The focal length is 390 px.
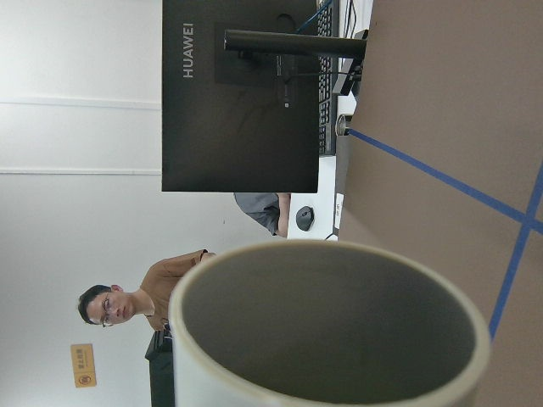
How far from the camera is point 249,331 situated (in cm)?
14.4

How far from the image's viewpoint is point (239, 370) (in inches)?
5.57

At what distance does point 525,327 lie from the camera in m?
0.363

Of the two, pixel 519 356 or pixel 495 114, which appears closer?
pixel 519 356

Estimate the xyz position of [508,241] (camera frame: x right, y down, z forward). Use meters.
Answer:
(0.230, 0.038, 0.382)

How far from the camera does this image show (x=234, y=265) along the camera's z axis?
0.136 m

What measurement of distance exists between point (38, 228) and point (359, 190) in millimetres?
2473

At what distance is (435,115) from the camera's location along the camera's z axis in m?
0.491

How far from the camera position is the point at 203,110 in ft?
2.456

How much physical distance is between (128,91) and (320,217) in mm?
1746

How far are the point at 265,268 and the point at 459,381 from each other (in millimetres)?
74

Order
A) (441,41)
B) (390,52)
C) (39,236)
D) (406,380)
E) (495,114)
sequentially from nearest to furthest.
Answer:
(406,380) < (495,114) < (441,41) < (390,52) < (39,236)

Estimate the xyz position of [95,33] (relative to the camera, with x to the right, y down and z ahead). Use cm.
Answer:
(-103.8, -99.0, 229.5)

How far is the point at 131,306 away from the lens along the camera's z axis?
204.6 centimetres

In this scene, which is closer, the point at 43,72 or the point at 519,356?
the point at 519,356

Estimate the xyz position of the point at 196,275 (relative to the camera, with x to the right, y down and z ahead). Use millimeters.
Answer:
(-23, 22, 119)

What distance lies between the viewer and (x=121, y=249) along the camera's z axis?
2664 millimetres

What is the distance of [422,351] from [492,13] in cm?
40.5

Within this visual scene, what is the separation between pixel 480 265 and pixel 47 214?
105.37 inches

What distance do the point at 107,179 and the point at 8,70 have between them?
31.98 inches

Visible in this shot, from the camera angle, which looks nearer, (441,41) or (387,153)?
(441,41)

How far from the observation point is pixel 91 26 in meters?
2.282

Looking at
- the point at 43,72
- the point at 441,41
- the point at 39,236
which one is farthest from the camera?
the point at 39,236
